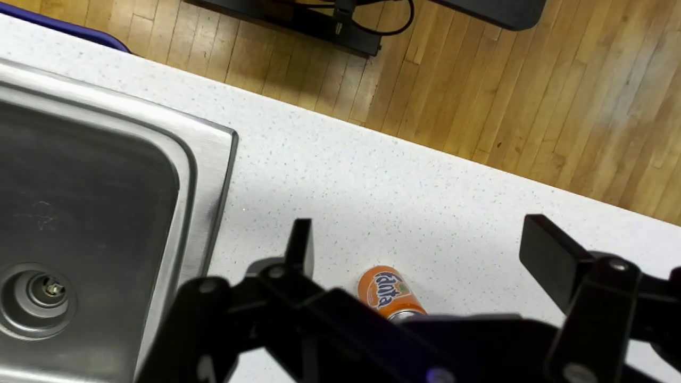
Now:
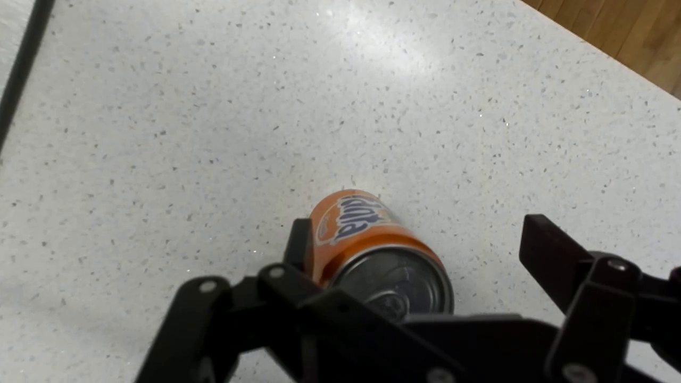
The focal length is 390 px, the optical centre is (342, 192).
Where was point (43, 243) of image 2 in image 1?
hidden
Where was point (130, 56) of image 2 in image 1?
[251, 228]
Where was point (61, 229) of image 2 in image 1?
hidden
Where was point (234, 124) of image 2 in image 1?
hidden
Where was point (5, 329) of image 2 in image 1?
hidden
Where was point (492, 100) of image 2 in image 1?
[437, 210]
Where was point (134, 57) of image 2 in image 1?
[253, 227]
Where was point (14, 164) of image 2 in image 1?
hidden
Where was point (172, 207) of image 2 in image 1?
hidden
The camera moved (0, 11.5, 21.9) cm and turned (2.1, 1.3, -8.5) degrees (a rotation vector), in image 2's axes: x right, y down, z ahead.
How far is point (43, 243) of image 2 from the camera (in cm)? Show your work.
In image 1: hidden, so can't triangulate
Depth ≈ 23.0 cm
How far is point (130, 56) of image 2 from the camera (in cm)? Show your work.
In image 1: (251, 228)
Lens distortion: small
Without the rotation = (251, 228) rotated by (-2.1, -1.3, 8.5) degrees = (236, 228)
Parallax in y = 228 - 56 = 172 px
Pixels from centre = 228 - 192 = 36 px
Depth = (focal length * move down - pixels from centre * move ahead) / parallax = (390 * 11.5 - 36 * 21.9) / 172 = (4485 - 788.4) / 172 = 3696.6 / 172 = 21.5 cm
